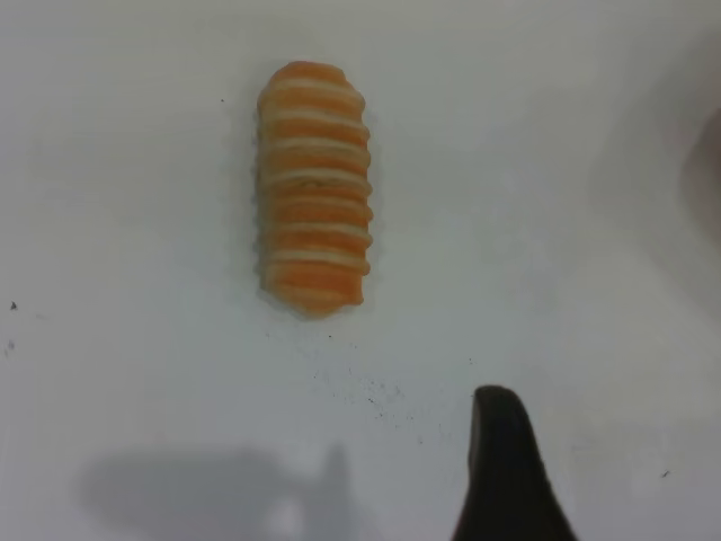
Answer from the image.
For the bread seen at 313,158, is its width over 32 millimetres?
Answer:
yes
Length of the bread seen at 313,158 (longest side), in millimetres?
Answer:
about 147 millimetres
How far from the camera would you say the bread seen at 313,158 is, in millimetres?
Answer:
about 372 millimetres
